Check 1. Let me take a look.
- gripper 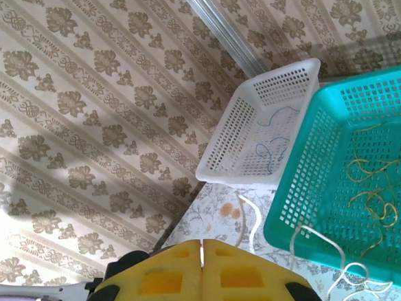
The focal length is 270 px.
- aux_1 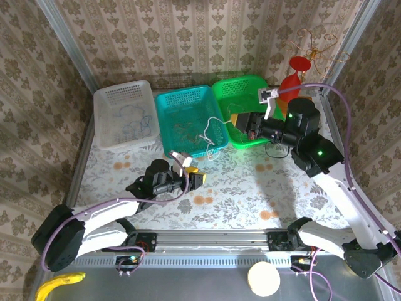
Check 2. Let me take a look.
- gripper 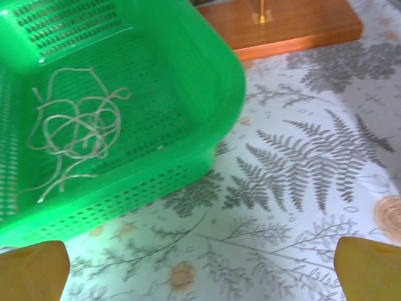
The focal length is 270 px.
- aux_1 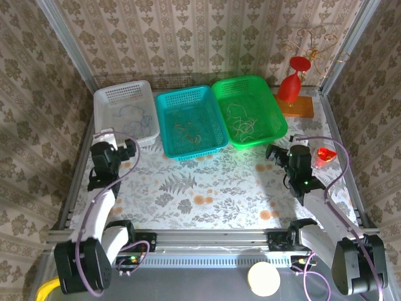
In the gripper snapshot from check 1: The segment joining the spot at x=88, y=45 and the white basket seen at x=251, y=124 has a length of 49.6 cm.
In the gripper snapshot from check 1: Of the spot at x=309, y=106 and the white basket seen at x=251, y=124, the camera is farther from the white basket seen at x=251, y=124.
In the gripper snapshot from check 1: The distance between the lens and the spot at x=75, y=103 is 67.9 cm.
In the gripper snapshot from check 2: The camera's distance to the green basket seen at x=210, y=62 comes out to 20.8 cm.
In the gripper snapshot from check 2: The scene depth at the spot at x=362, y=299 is 8.1 cm.
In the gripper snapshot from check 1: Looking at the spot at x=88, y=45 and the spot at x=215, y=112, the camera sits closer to the spot at x=88, y=45.
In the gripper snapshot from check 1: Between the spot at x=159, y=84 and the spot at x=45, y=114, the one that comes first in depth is the spot at x=45, y=114.
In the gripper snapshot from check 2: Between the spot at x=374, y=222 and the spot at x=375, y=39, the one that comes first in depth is the spot at x=374, y=222.
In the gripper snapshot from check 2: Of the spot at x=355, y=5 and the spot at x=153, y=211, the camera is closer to the spot at x=153, y=211.
